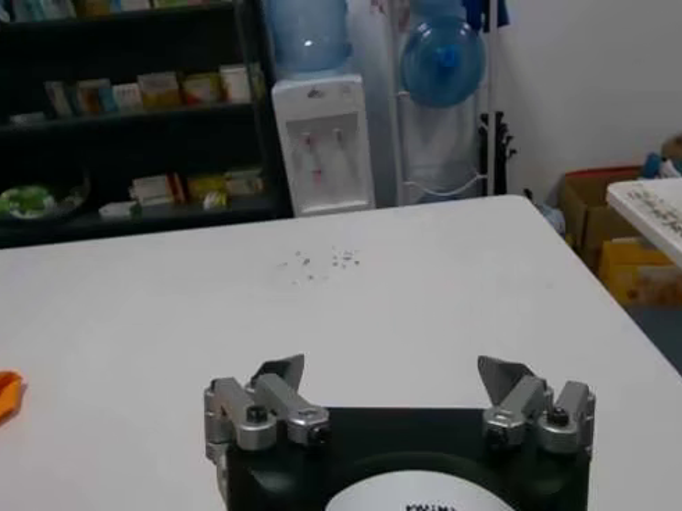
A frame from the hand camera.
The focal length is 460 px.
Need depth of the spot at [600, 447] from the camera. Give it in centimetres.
31.2 centimetres
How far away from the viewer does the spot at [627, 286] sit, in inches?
64.0 inches
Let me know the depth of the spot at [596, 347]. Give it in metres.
0.396 metres
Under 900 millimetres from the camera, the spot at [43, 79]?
no
